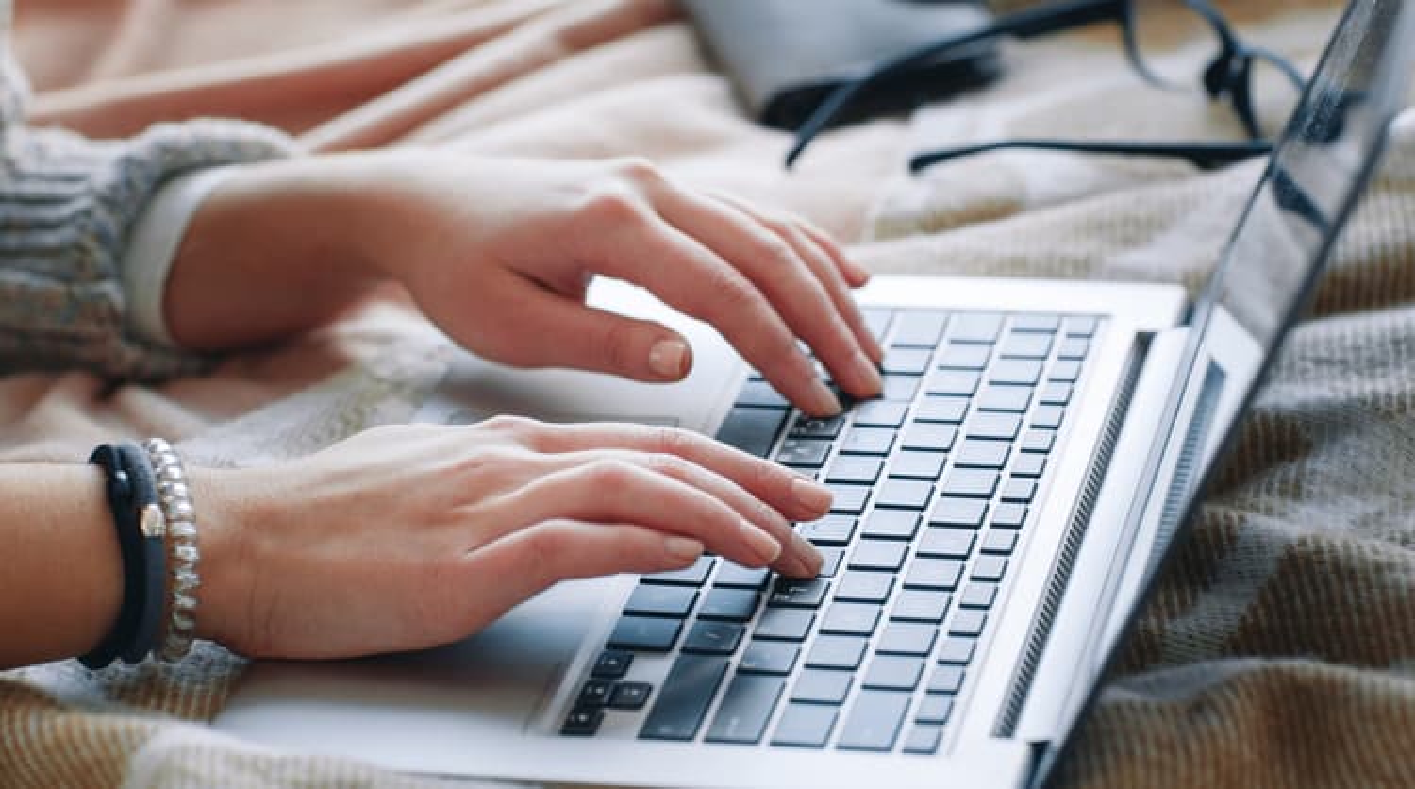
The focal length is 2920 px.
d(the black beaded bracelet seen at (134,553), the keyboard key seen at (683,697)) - 176 millimeters
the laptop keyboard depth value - 908 millimeters
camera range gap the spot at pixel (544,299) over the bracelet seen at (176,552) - 144 millimeters
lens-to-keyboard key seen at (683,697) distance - 842 millimeters
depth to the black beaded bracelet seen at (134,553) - 883 millimeters
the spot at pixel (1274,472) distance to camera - 959 millimeters
